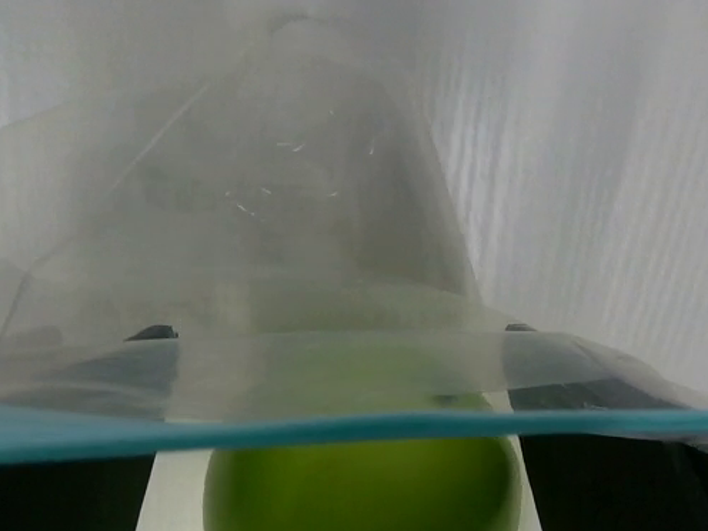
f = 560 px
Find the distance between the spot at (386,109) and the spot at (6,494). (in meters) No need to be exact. 0.13 m
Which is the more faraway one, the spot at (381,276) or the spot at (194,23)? the spot at (381,276)
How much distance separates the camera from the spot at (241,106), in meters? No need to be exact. 0.15 m
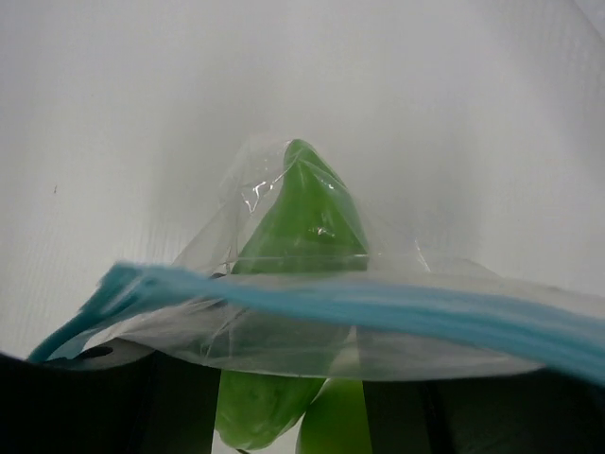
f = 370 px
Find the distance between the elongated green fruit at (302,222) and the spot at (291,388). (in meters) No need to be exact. 0.06 m
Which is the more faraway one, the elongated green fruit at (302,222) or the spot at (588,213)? the spot at (588,213)
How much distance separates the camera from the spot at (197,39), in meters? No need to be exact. 0.28 m
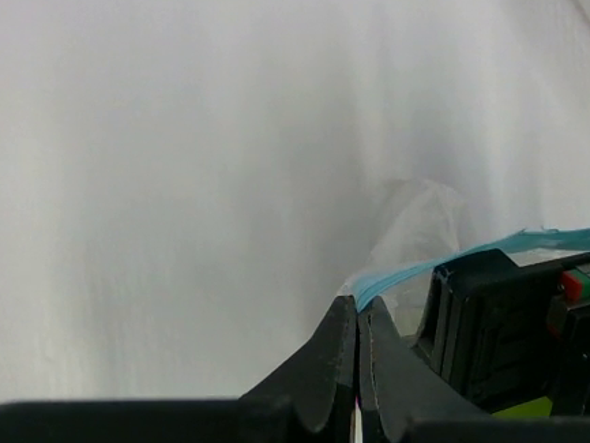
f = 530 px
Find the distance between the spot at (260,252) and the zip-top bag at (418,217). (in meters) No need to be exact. 0.09 m
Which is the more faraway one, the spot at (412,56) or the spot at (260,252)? the spot at (412,56)
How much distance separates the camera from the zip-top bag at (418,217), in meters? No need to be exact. 0.28 m
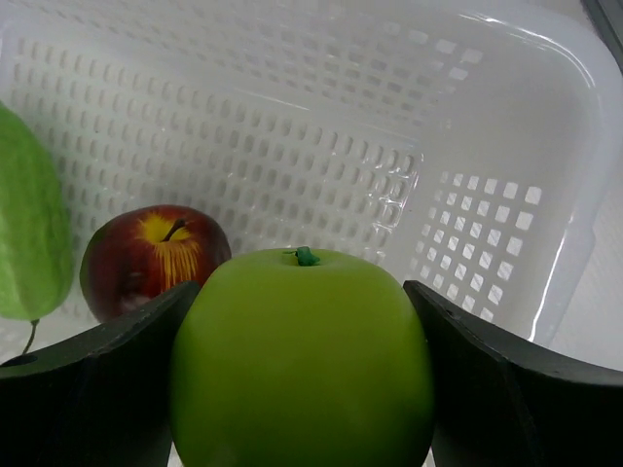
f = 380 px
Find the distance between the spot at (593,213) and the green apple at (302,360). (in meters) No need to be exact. 0.11 m
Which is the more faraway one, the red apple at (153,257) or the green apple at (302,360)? the red apple
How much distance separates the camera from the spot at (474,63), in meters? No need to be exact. 0.14 m
